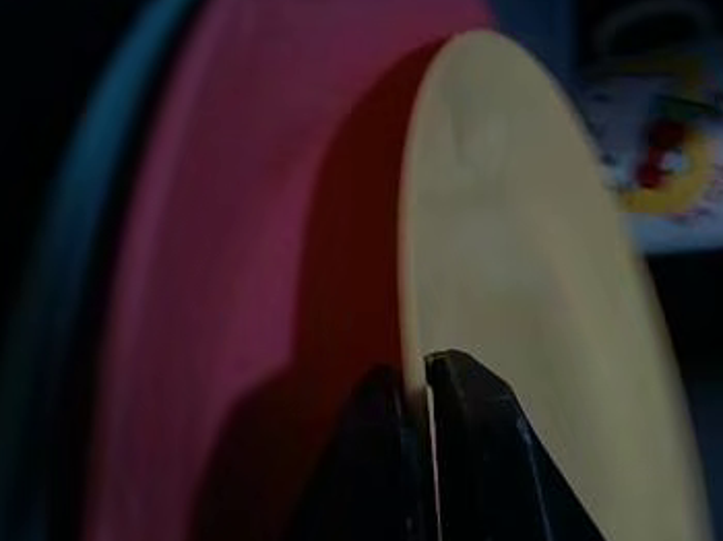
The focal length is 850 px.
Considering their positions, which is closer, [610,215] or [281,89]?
[281,89]

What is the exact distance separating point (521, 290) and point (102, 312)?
0.449 feet

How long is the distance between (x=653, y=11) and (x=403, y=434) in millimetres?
304

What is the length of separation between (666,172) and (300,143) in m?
0.236

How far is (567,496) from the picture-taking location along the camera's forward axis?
0.260 feet

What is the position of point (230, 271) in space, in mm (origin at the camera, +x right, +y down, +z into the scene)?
(-15, 0, 98)

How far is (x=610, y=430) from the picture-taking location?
23.2 centimetres

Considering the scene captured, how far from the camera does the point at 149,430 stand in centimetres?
7.8

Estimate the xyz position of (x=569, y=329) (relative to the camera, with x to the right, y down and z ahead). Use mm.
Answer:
(53, 15, 218)

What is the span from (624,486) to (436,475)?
16.5cm

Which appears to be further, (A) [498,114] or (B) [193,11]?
(A) [498,114]

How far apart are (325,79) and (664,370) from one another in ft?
0.550

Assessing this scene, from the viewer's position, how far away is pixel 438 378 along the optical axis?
0.099m

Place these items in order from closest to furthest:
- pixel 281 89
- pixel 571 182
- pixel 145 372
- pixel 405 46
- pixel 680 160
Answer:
pixel 145 372 < pixel 281 89 < pixel 405 46 < pixel 571 182 < pixel 680 160

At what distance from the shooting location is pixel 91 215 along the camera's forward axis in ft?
0.261

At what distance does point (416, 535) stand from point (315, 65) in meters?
0.073

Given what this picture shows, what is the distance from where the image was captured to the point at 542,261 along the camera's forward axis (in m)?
0.207

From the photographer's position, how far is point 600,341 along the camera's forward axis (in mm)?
229

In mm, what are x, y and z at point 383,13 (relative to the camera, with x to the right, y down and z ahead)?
(4, -43, 143)

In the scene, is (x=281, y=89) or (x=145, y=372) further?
(x=281, y=89)

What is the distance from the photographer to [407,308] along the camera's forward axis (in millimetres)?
112

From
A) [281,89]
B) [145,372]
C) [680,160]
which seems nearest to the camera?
[145,372]

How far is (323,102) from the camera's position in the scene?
124 millimetres
